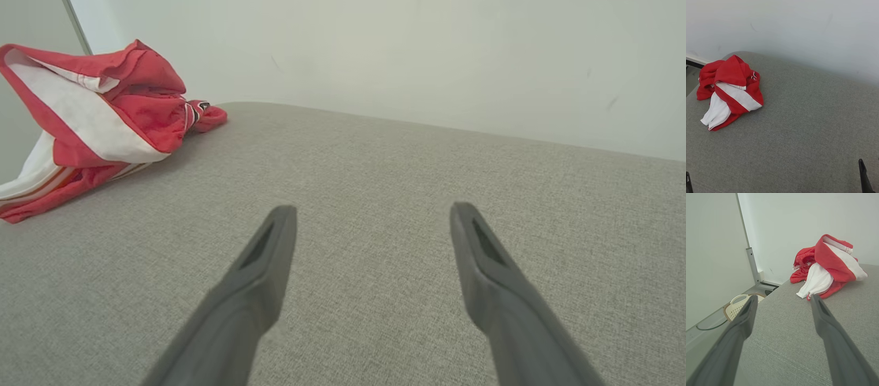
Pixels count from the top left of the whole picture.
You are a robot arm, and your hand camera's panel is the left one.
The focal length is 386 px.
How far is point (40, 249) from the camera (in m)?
0.317
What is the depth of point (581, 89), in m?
0.506
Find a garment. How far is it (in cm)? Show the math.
Location: (91, 121)
Opposite edges: (51, 51), (109, 180)
Apparent span = sqrt((109 - 51)^2 + (180 - 51)^2) = 141 px
Physical span ≈ 12.6 cm
Depth = focal length * physical span / apparent span = 386 * 12.6 / 141 = 34.5 cm
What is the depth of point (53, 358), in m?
0.224
